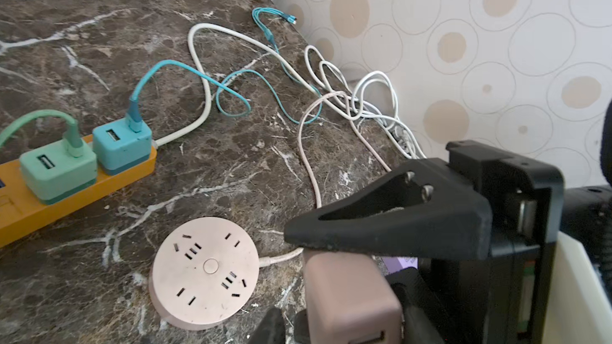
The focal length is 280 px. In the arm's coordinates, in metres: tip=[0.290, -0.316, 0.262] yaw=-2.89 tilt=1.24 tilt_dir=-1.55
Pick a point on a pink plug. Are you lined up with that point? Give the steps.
Pink plug: at (345, 303)
Spot straight below the gripper: (341, 325)
Offset right in the picture ≈ -0.004 m
Offset up in the picture ≈ 0.003 m
Picture right, in the arm's axes = (cos(yaw), sin(yaw)) = (cos(-2.89), sin(-2.89)) = (-0.969, -0.249)
Picture up, in the arm's axes = (-sin(yaw), cos(yaw)) = (0.249, -0.969)
Move = offset right × picture right + offset up × picture up = -0.004 × (-0.969, -0.249) + 0.003 × (0.249, -0.969) = (0.005, -0.002) m
New position = tip + move = (0.290, -0.316) + (0.005, -0.002) = (0.295, -0.318) m
Distance to move = √(0.005² + (-0.002)²) = 0.005 m
Lined up (within 0.02 m)? 0.005 < 0.02, so yes
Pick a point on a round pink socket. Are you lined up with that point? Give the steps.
Round pink socket: at (205, 272)
Spot straight below the gripper: (341, 325)
Offset right in the picture ≈ -0.016 m
Offset up in the picture ≈ 0.083 m
Picture right, in the arm's axes = (cos(yaw), sin(yaw)) = (cos(-2.89), sin(-2.89)) = (-0.969, -0.249)
Picture up, in the arm's axes = (-sin(yaw), cos(yaw)) = (0.249, -0.969)
Move = offset right × picture right + offset up × picture up = -0.016 × (-0.969, -0.249) + 0.083 × (0.249, -0.969) = (0.036, -0.076) m
New position = tip + move = (0.290, -0.316) + (0.036, -0.076) = (0.326, -0.392) m
Distance to move = √(0.036² + (-0.076)²) = 0.084 m
Lined up (within 0.02 m)? 0.084 ≥ 0.02, so no
